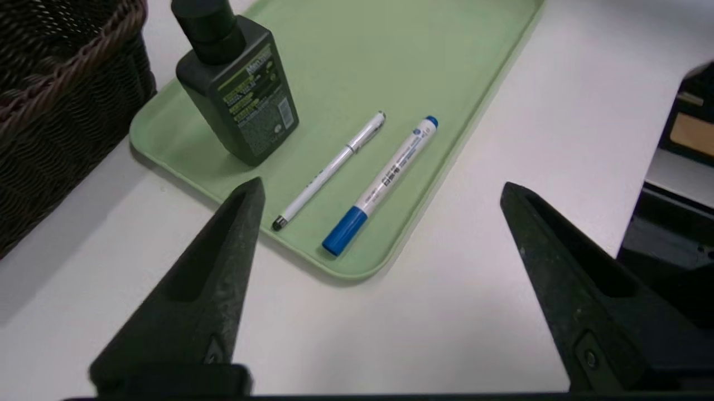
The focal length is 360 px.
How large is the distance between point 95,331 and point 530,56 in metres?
0.439

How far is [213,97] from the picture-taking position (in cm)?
22.6

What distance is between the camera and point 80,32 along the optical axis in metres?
0.346

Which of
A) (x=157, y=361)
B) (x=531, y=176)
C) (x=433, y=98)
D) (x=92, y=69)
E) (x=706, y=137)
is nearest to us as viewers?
(x=157, y=361)

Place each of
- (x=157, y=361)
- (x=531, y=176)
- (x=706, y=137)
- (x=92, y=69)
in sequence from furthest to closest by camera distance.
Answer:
(x=706, y=137) → (x=531, y=176) → (x=92, y=69) → (x=157, y=361)

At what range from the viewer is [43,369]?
0.827ft

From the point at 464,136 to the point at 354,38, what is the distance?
16.0 centimetres

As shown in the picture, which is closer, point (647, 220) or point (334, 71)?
point (334, 71)

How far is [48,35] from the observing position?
1.165 feet

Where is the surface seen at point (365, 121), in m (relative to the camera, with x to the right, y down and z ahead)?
(0.007, -0.073, 0.323)

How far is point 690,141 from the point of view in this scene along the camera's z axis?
14.38 inches

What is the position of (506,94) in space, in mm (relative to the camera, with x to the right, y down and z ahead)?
(138, -99, 329)

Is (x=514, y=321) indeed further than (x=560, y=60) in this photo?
No

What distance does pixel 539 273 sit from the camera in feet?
0.328

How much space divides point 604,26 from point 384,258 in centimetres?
32.7

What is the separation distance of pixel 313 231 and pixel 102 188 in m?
0.193

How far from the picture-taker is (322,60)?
0.356 metres

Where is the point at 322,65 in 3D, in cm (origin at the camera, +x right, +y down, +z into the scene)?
(-3.4, -13.6, 35.4)

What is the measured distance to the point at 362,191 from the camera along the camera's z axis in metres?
0.295

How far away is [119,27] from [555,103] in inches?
14.01

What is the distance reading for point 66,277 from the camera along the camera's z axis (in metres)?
0.279

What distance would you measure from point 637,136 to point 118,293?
1.448 feet

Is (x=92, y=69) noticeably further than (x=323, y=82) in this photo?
No
